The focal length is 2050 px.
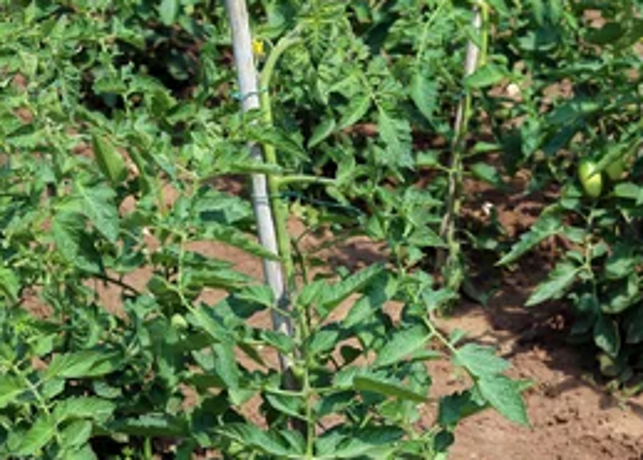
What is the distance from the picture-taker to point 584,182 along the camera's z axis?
497cm

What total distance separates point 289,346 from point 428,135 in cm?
254

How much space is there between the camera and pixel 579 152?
5.05 m

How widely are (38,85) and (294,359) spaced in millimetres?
712

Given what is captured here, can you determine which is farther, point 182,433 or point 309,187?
point 309,187

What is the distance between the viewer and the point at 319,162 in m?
5.61

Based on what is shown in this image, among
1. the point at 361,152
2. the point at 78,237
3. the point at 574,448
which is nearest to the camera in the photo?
the point at 78,237

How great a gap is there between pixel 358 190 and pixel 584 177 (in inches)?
42.4

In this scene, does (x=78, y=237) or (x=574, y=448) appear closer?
(x=78, y=237)

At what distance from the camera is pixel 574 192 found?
4999 millimetres

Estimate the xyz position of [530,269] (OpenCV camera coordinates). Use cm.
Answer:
(56, 11, 548)

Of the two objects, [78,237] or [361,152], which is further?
[361,152]

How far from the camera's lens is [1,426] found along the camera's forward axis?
3377 millimetres

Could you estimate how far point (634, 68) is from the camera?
4862 mm

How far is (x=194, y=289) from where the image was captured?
3.57m

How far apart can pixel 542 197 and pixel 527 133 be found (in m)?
0.61

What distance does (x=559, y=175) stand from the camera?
5096mm

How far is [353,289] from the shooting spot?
12.0 feet

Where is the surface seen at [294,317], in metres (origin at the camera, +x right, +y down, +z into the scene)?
(-0.05, 0.16, 3.71)

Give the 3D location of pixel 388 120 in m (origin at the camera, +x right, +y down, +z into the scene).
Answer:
(0.15, -0.25, 4.65)

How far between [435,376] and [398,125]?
70 centimetres

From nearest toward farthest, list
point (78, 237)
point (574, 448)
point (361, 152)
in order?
point (78, 237), point (574, 448), point (361, 152)

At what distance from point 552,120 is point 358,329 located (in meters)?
1.55
